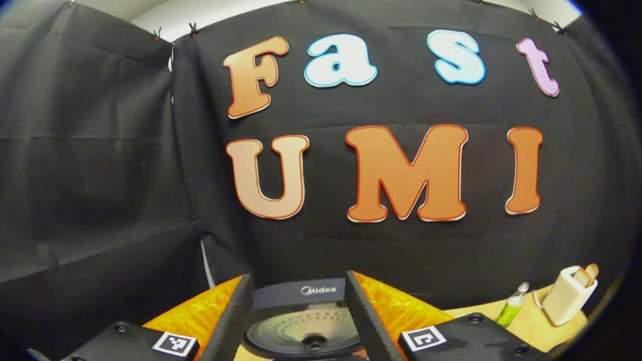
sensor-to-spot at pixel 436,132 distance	62.9 cm
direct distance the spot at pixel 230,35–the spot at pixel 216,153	61.7 cm
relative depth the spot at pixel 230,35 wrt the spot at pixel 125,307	32.9 cm
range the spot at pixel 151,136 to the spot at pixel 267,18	74.0 cm
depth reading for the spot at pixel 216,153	90.9 cm
